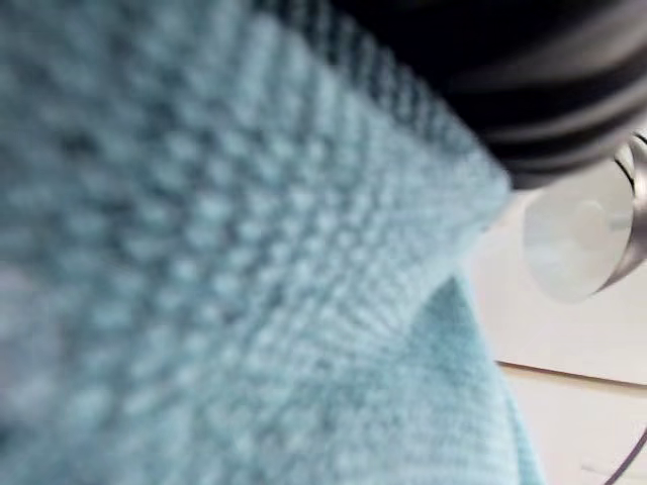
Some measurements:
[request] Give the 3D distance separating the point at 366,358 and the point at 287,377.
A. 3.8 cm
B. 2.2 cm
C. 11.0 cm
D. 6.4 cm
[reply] B
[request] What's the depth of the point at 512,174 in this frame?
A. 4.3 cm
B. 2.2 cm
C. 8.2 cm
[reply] C
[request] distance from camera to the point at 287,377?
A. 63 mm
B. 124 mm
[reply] A
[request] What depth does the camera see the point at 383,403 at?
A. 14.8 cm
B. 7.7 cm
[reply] B
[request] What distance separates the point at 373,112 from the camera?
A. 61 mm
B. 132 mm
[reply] A
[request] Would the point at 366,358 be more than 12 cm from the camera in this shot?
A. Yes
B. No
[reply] B
